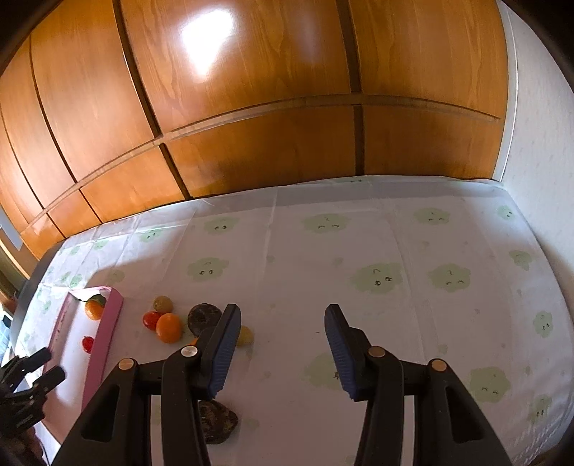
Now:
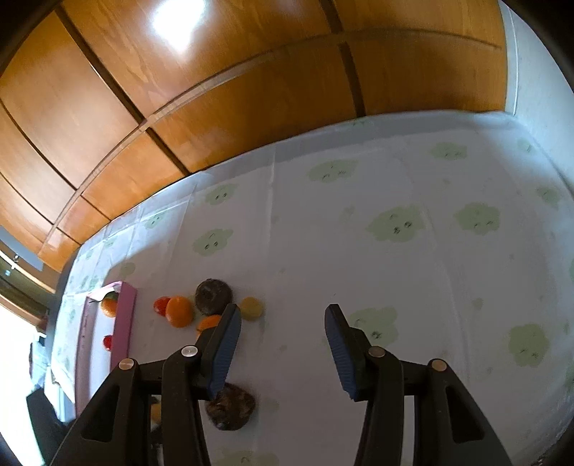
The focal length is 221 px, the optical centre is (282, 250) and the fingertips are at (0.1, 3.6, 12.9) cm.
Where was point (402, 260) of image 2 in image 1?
[380, 308]
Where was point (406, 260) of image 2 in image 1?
[383, 309]
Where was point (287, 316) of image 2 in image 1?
[274, 347]
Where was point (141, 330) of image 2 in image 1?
[125, 339]
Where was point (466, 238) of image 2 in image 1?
[438, 295]
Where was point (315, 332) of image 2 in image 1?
[299, 362]
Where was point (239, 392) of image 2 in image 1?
[224, 409]
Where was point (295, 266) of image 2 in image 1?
[285, 303]
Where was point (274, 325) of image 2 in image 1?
[261, 354]
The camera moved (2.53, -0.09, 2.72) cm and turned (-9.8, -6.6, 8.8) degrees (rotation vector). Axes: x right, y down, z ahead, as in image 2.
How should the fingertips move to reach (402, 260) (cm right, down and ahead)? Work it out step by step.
In image 1: (380, 308)
Lens distortion: too large to triangulate
Depth by eye: about 19.1 cm
Right of the camera: about 11.6 cm
Down from the camera: about 0.9 cm
Offset = (right, down, depth) - fingertips = (11.6, 0.9, 19.1) - (0.1, 3.6, 12.9) = (11.5, -2.7, 6.2) cm
Would closing now pinch that exact spot? no
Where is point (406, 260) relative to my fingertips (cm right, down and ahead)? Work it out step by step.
In image 1: (383, 309)
Lens distortion: too large to triangulate
Depth by eye: about 19.0 cm
Right of the camera: about 12.0 cm
Down from the camera: about 0.9 cm
Offset = (right, down, depth) - fingertips = (12.0, 0.9, 19.0) - (0.1, 3.6, 12.9) = (11.9, -2.7, 6.1) cm
Would closing now pinch that exact spot? no
